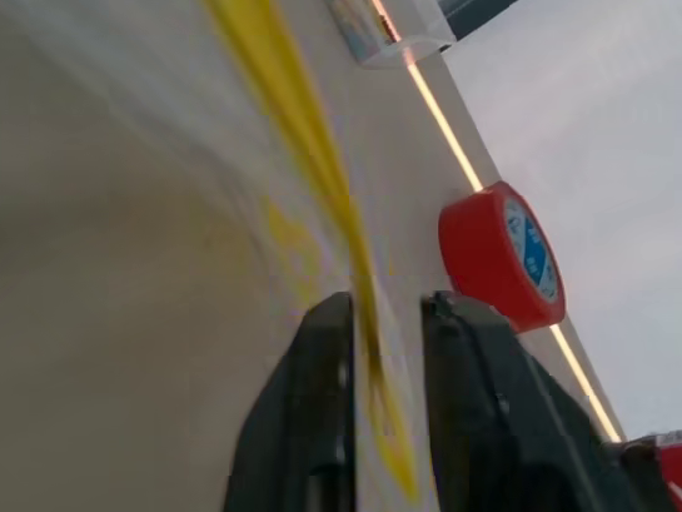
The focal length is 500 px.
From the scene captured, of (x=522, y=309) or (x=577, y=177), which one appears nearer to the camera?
(x=522, y=309)

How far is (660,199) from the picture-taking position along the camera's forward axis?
2.080ft

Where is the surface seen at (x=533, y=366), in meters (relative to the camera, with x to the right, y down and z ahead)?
(0.027, 0.015, 0.068)

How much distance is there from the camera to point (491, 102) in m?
0.743

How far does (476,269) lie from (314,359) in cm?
31.1

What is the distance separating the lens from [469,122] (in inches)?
22.45

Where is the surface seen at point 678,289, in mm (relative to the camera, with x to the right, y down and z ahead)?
(447, 45, 646)

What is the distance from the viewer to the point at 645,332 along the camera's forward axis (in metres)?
0.694

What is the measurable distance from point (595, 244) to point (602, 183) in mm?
89

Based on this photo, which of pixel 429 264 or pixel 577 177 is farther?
pixel 577 177

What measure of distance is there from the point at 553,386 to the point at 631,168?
2.280 feet

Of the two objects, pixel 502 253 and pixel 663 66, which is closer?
pixel 502 253

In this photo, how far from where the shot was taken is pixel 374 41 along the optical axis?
1.221 feet

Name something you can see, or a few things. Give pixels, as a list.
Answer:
- strip (282, 93)

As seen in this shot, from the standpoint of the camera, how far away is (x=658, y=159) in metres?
0.625

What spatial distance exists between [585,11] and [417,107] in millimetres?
365

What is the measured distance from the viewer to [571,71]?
666 millimetres

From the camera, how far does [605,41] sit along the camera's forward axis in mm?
633
